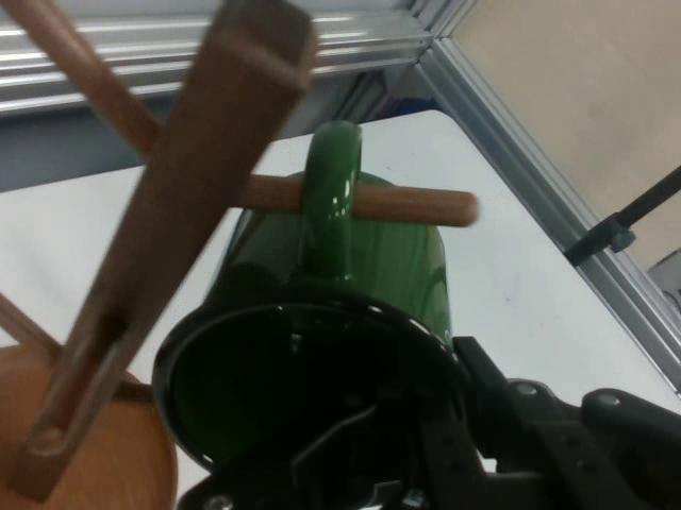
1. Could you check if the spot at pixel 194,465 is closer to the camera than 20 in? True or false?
true
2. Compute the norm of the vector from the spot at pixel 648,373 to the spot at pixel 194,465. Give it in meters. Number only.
0.533
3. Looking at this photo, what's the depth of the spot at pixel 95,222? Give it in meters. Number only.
0.480
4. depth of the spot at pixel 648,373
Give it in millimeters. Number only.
722
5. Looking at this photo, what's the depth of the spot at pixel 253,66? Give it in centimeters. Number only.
12.8
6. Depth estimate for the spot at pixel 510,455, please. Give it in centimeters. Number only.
12.9
